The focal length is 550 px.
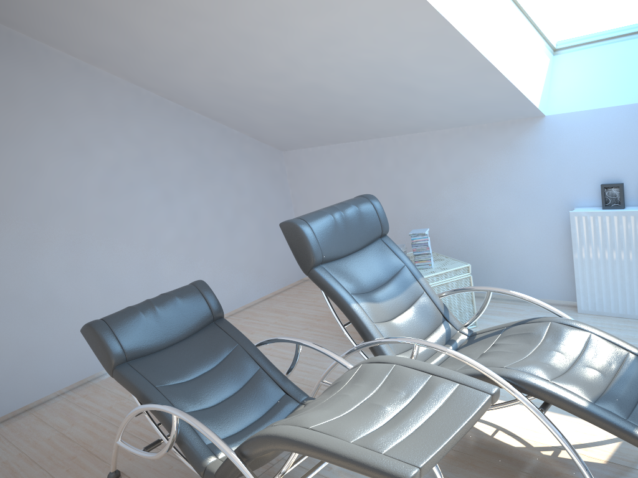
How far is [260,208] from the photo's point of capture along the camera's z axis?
5.89 metres

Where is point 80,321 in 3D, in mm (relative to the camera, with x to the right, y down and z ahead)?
(-1957, 676, 4526)

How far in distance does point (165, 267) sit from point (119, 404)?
1.40 m

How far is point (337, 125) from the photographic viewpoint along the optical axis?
5017mm

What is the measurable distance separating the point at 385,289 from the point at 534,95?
1.89 m

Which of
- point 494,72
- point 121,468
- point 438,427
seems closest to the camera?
point 438,427

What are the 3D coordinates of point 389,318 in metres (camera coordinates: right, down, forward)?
(0.39, 0.45, 3.11)

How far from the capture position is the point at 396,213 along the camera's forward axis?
5275mm

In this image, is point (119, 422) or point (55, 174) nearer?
point (119, 422)

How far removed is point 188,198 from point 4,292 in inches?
69.5

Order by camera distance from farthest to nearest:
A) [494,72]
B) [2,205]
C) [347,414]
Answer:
[2,205] → [494,72] → [347,414]

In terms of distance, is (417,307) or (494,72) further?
(494,72)

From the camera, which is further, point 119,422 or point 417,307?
point 119,422

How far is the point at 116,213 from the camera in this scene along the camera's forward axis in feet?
15.5

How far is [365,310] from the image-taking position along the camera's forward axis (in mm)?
2995

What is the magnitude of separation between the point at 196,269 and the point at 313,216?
251 centimetres

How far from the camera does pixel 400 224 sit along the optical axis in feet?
17.3

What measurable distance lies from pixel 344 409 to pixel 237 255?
3.73 meters

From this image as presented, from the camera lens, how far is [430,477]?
267 centimetres

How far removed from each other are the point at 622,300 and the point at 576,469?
72.7 inches

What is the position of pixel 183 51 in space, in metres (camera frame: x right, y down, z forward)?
(-0.99, -1.37, 4.03)

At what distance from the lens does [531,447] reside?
276 centimetres

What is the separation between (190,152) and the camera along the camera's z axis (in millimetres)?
5256
